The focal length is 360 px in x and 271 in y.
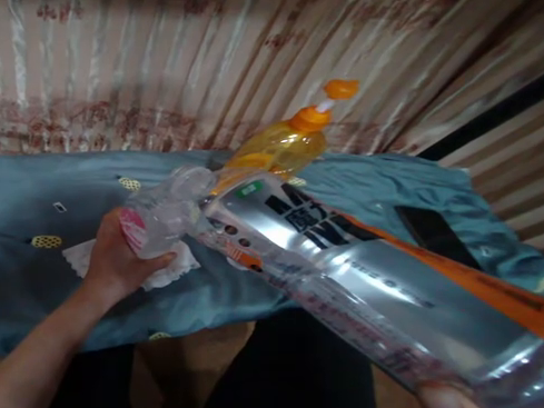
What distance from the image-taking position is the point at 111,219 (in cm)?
35.8

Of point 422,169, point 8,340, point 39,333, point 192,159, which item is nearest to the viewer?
point 39,333

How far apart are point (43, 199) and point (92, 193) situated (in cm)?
7.5

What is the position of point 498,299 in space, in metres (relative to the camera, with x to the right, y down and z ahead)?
(0.089, 0.054, 0.217)

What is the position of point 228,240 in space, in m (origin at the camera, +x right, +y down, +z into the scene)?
(-0.027, 0.032, 0.247)

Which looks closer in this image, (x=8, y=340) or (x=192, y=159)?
(x=8, y=340)

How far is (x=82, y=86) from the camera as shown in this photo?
88.6 centimetres

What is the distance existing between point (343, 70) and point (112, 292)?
1080 mm

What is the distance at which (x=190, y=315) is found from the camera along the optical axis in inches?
16.87

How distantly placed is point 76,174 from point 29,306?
0.270m

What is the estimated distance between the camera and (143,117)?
3.325 ft

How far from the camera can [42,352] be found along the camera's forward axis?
25.4 cm

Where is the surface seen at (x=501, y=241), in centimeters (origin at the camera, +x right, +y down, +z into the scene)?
(33.2, 7.7, 79.6)

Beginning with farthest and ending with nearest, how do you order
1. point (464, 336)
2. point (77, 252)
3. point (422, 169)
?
point (422, 169) → point (77, 252) → point (464, 336)

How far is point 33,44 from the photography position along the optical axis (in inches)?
28.13

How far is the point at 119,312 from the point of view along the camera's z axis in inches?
15.07

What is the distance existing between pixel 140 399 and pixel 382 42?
4.140 feet

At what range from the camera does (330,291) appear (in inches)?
8.81

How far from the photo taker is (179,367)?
79.8cm

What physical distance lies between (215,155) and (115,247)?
35.2 cm

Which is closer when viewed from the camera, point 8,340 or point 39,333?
point 39,333

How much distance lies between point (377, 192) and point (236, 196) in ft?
1.842
